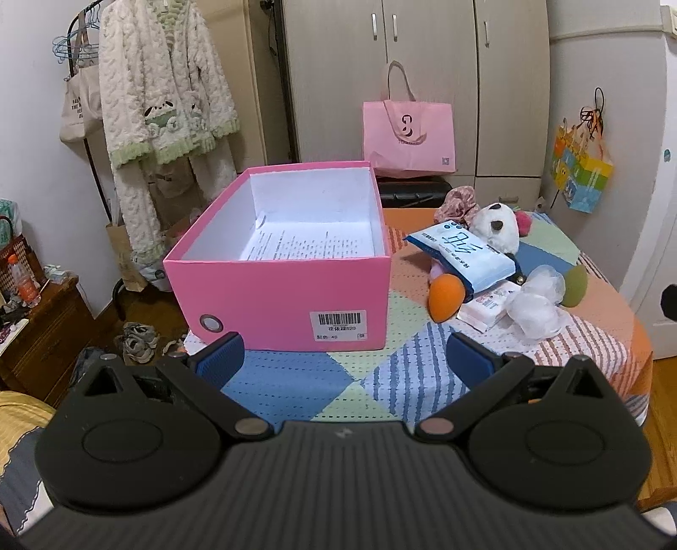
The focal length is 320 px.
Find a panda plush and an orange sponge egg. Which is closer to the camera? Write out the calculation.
Panda plush: pixel (496, 226), depth: about 38.0 cm
Orange sponge egg: pixel (444, 296), depth: about 31.8 cm
Comparison: 31.8 < 38.0
Closer to the camera: orange sponge egg
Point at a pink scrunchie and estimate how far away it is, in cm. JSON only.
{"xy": [458, 203], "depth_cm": 47.2}
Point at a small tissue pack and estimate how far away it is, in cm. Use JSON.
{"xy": [486, 307], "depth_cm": 31.1}
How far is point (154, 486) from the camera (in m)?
0.04
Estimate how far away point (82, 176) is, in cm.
104.5
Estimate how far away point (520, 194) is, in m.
1.21
